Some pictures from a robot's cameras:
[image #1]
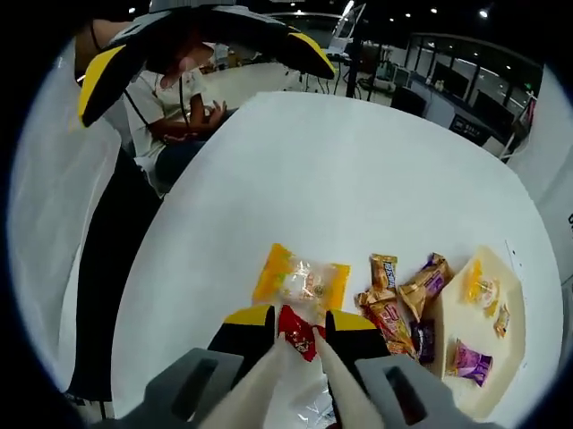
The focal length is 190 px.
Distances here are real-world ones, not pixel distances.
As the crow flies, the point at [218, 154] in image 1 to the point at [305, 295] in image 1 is 25 centimetres.
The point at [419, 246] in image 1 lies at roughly 18 centimetres from the camera.
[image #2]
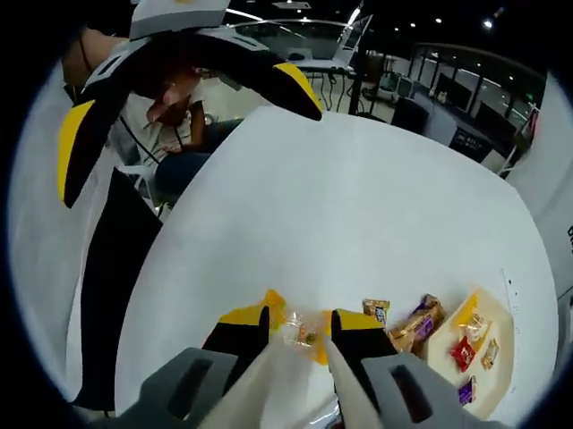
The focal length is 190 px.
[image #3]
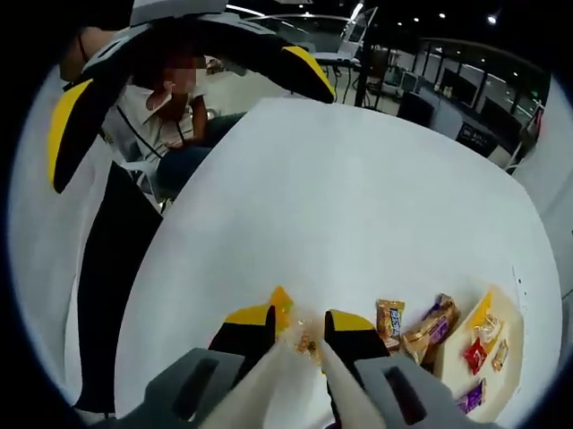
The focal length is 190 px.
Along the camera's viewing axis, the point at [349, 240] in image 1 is 19 centimetres out.
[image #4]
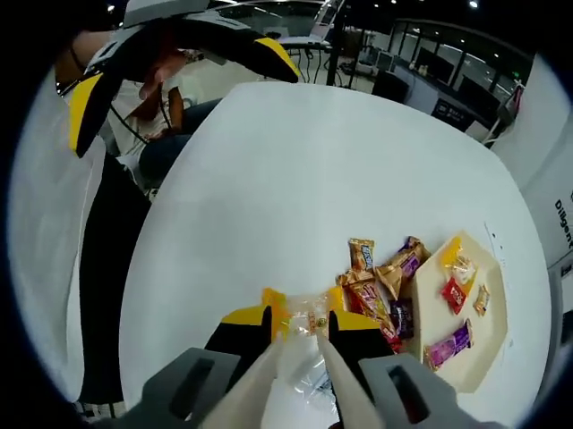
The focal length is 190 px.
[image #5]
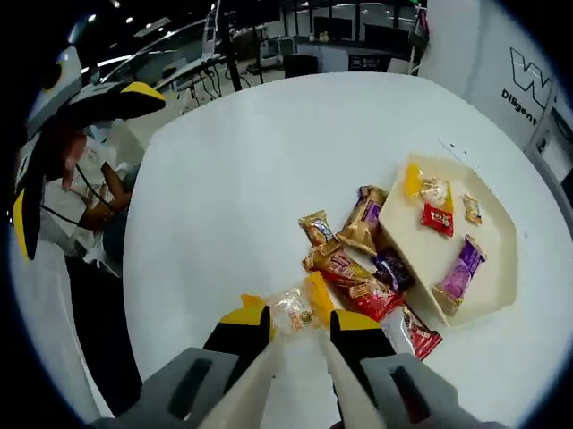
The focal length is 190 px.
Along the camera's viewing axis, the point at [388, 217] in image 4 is 22 centimetres out.
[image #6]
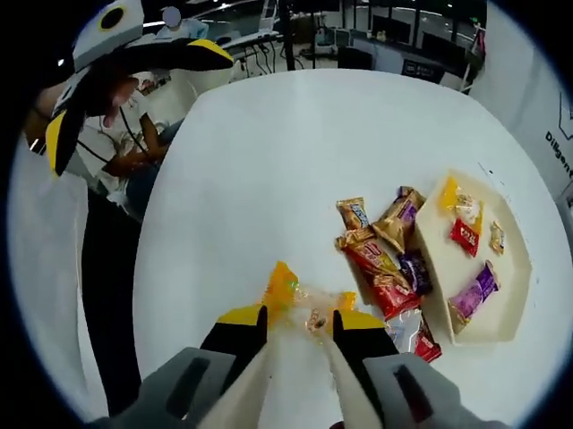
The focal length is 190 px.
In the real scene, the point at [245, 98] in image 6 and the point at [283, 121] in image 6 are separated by 16 centimetres, point to point.
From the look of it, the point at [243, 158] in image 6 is 24 centimetres from the camera.
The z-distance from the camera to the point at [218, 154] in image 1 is 27 centimetres.
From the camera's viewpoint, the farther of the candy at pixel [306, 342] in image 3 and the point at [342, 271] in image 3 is the point at [342, 271] in image 3.
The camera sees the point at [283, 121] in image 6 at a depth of 28 centimetres.
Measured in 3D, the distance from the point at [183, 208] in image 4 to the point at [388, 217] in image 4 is 26 centimetres.
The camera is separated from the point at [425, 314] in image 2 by 14 centimetres.
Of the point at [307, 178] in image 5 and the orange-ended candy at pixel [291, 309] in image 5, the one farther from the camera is the point at [307, 178] in image 5.
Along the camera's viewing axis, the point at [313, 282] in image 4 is 17 centimetres out.
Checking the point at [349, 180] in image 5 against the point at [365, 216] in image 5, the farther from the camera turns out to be the point at [349, 180] in image 5.
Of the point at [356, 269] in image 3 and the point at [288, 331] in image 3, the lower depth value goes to the point at [288, 331] in image 3.
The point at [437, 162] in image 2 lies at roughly 36 centimetres from the camera.
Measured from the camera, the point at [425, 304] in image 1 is 13 centimetres away.
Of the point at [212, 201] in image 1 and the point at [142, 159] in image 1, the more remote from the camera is the point at [142, 159] in image 1.
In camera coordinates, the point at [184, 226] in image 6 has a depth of 19 centimetres.
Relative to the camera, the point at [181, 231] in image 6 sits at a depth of 19 centimetres.
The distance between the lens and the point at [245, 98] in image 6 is 34 centimetres.
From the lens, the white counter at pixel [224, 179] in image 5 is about 24 centimetres away.
